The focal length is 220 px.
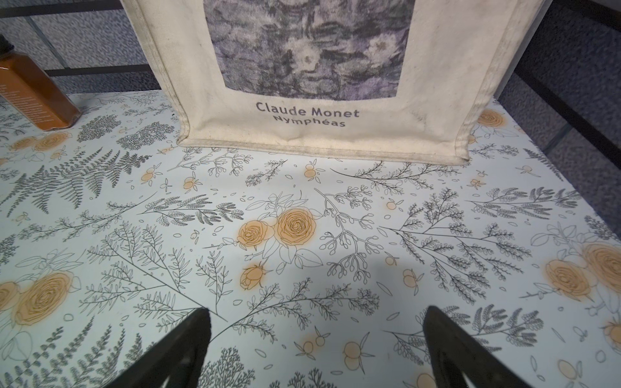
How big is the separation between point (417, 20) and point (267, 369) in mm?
257

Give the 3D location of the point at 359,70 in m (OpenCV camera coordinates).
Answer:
(0.041, -0.105, 0.195)

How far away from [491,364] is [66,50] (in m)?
0.67

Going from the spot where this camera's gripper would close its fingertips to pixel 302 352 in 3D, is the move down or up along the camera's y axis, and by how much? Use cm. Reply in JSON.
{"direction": "down", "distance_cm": 5.0}

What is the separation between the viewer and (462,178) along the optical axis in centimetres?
23.1

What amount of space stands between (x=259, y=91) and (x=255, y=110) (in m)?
0.03

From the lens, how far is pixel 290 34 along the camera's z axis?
0.602ft

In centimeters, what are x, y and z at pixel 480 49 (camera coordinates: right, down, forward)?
(14.0, -11.5, 18.2)

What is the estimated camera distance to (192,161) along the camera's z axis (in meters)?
0.28

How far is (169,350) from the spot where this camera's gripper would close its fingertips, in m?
0.05

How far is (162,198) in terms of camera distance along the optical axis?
24.1cm

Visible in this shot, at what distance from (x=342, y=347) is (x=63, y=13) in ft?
1.99

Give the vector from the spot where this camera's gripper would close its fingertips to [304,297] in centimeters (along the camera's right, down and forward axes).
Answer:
(-0.7, 2.4, 7.5)

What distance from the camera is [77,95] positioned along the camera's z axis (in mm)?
404

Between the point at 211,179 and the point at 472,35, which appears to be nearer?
the point at 472,35

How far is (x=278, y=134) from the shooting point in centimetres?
28.5

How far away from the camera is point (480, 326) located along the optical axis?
0.15m

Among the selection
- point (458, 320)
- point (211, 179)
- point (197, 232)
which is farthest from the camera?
point (211, 179)

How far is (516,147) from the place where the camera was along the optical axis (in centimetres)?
25.2

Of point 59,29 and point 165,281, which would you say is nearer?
point 165,281

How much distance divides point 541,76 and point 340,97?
32.8 centimetres

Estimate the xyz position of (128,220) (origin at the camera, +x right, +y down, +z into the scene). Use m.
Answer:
(-0.192, 0.024, 0.226)

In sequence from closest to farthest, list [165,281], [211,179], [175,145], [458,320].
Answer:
[458,320], [165,281], [211,179], [175,145]

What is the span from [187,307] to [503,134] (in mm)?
380

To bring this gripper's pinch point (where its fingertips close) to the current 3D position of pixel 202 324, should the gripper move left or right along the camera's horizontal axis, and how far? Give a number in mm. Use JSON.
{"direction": "left", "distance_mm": 47}

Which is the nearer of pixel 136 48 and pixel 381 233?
pixel 381 233

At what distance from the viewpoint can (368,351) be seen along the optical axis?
0.483 ft
